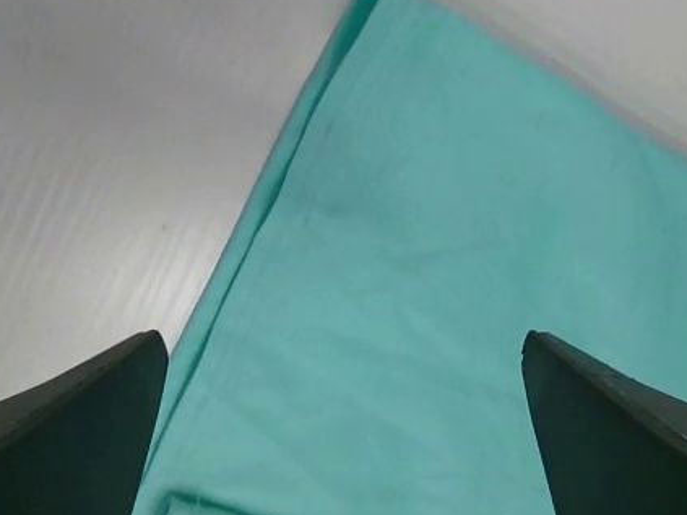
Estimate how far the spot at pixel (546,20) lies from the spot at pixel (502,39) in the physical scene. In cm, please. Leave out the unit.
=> 1.7
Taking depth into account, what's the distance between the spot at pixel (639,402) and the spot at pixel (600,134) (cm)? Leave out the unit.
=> 17.2
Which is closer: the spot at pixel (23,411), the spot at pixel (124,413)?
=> spot at pixel (23,411)
